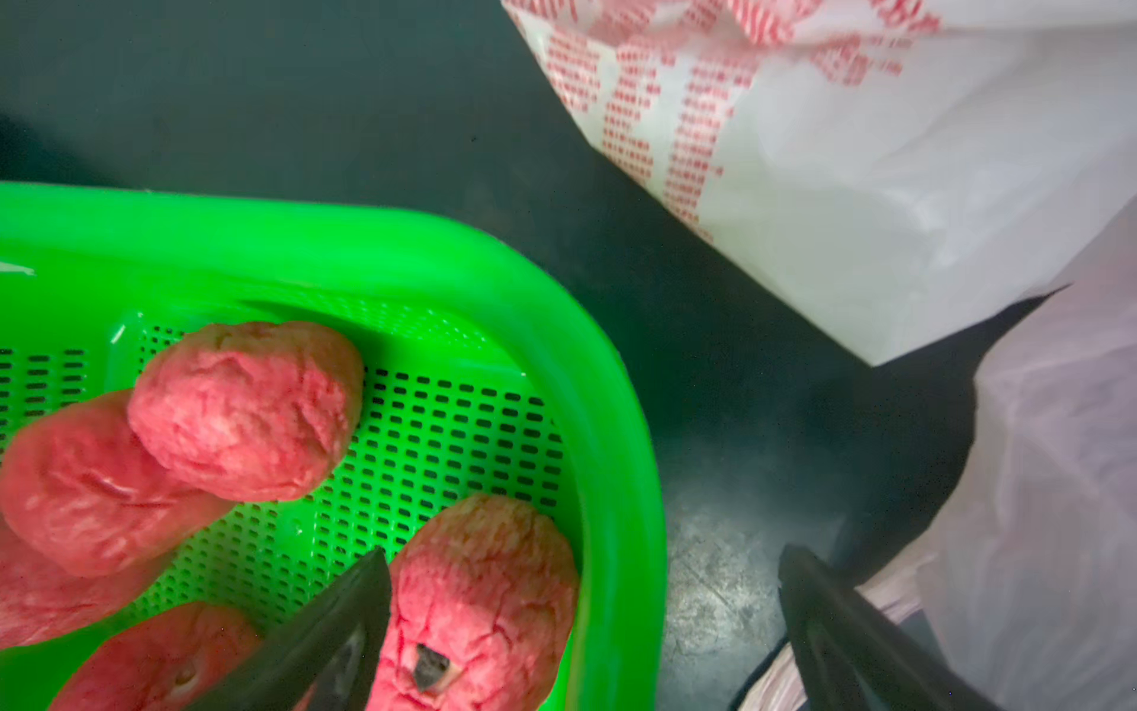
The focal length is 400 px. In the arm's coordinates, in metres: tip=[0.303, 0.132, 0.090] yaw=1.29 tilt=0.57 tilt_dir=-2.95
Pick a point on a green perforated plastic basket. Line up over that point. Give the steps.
Green perforated plastic basket: pixel (499, 403)
Where the gripper would land: (569, 580)
Error right in the picture ≈ -0.053 m
Error up in the picture ≈ 0.033 m
Picture right, in the arm's axes = (cos(yaw), sin(yaw)) = (cos(1.29), sin(1.29)) = (0.277, 0.961)
Picture up, in the arm's axes = (-sin(yaw), cos(yaw)) = (-0.961, 0.277)
Move = error right * picture right + error up * picture up = -0.053 * (0.277, 0.961) + 0.033 * (-0.961, 0.277) = (-0.046, -0.042) m
Goal = tip + move = (0.303, 0.132) + (-0.046, -0.042) = (0.257, 0.090) m
Length of the move = sqrt((-0.046)^2 + (-0.042)^2) = 0.062 m
Lined up to begin with (within 0.02 m)? 0.062 >= 0.02, so no
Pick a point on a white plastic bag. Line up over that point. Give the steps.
White plastic bag: pixel (894, 151)
Where the gripper would land: (569, 580)
Error right in the picture ≈ 0.076 m
Error up in the picture ≈ 0.098 m
Picture right, in the arm's axes = (cos(yaw), sin(yaw)) = (cos(1.29), sin(1.29)) = (0.277, 0.961)
Picture up, in the arm's axes = (-sin(yaw), cos(yaw)) = (-0.961, 0.277)
Move = error right * picture right + error up * picture up = 0.076 * (0.277, 0.961) + 0.098 * (-0.961, 0.277) = (-0.073, 0.100) m
Goal = tip + move = (0.303, 0.132) + (-0.073, 0.100) = (0.230, 0.232) m
Length of the move = sqrt((-0.073)^2 + 0.100^2) = 0.124 m
Lined up to begin with (within 0.02 m)? 0.124 >= 0.02, so no
